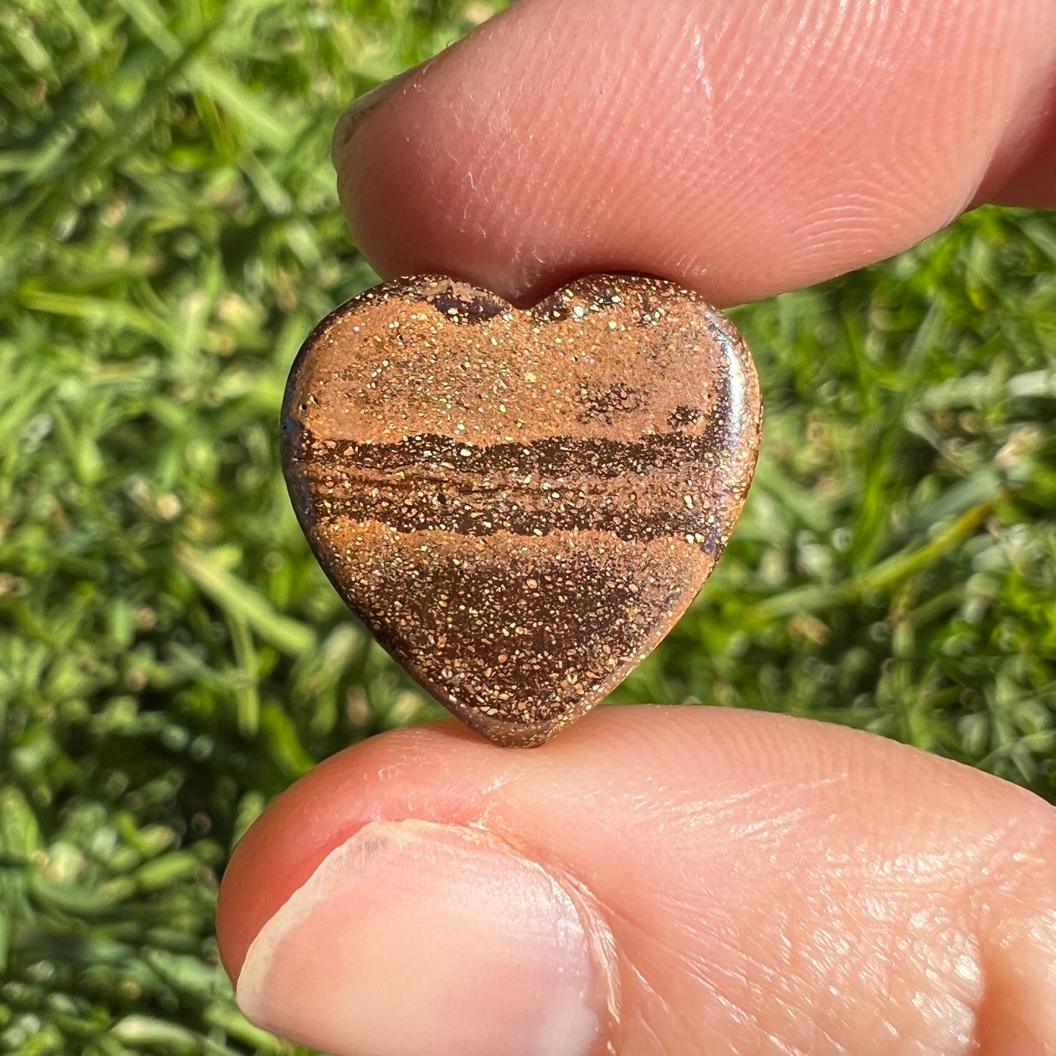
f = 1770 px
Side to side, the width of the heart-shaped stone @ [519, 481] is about 1.9 centimetres.
